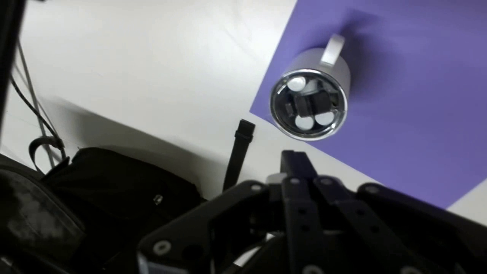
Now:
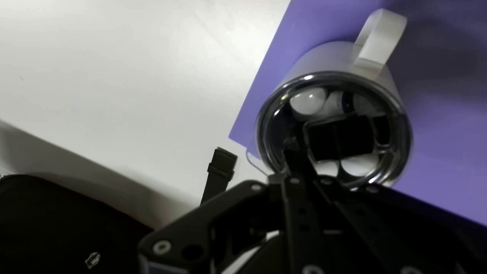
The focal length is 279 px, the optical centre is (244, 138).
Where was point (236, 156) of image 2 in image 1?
[254, 125]
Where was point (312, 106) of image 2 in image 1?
[299, 86]
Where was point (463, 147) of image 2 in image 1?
[398, 110]
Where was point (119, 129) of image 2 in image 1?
[171, 109]
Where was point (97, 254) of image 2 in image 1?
[160, 196]
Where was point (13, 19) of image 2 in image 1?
[98, 35]
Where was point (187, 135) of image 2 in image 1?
[220, 111]
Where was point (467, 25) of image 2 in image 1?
[391, 36]
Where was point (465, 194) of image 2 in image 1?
[402, 141]
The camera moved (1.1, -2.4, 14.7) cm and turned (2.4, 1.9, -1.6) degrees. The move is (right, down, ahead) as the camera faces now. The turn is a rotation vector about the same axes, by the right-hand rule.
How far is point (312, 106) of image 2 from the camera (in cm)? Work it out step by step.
Match in image 1: (299, 86)
Lens distortion: small
Corrected for the turn = (299, 86) rotated by (-2.4, -1.9, 1.6) degrees = (290, 100)
Disparity in x = 290 - 312 = -22 px
Pixels from centre = 290 - 244 = 46 px
Depth = (focal length * move right - pixels from centre * move ahead) / disparity = (279 * 1.1 - 46 * 14.7) / (-22) = (306.9 - 676.2) / (-22) = -369.3 / (-22) = 16.8 cm
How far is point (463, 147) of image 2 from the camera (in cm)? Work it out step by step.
Match in image 1: (398, 110)
Lens distortion: small
Corrected for the turn = (398, 110) rotated by (-2.4, -1.9, 1.6) degrees = (386, 126)
Disparity in x = 386 - 463 = -77 px
Pixels from centre = 386 - 244 = 142 px
Depth = (focal length * move right - pixels from centre * move ahead) / disparity = (279 * 1.1 - 142 * 14.7) / (-77) = (306.9 - 2087.4) / (-77) = -1780.5 / (-77) = 23.1 cm
